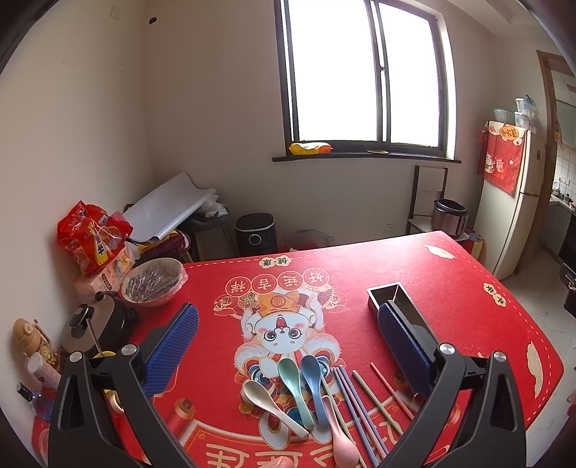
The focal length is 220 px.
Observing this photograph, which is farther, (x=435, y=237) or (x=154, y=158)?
(x=154, y=158)

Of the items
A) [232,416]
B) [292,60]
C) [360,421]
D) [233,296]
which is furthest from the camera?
[292,60]

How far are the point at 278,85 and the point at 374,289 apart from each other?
3.887 ft

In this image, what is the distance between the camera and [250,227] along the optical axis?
1222 mm

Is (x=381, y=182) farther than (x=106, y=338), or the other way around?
(x=381, y=182)

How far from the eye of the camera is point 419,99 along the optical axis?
4.102 ft

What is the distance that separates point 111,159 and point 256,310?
3.216 ft

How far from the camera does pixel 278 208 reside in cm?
140.0

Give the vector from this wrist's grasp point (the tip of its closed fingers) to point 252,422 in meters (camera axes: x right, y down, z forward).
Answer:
(-0.057, 0.276, 0.148)

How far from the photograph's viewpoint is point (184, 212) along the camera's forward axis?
96.7cm

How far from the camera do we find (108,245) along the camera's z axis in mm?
570

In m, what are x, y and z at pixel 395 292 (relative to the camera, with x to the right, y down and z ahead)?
(0.280, 0.136, 0.509)

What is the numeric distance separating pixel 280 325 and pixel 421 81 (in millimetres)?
1934

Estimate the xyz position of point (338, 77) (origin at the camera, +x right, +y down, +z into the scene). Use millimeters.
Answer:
(350, -1070, 1153)

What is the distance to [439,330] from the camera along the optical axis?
0.393 metres

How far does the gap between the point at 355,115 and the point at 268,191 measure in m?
0.805

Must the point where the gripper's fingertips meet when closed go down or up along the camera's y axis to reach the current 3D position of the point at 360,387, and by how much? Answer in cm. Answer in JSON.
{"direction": "down", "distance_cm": 23.4}

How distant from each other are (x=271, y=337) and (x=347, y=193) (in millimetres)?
1173

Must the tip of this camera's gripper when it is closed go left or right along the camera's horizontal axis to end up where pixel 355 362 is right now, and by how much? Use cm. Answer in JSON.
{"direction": "right", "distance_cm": 13.7}

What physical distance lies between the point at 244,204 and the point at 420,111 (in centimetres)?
155.0

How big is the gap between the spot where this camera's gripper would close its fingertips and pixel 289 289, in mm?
460

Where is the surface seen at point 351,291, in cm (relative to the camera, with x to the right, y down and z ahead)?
(17.1, 13.4, 55.2)

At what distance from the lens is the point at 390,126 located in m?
1.319

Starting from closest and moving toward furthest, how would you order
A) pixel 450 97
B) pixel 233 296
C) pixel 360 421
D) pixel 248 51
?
pixel 360 421
pixel 233 296
pixel 248 51
pixel 450 97

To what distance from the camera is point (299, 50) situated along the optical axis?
1026mm

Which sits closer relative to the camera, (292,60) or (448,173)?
(292,60)

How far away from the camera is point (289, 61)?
3.429 ft
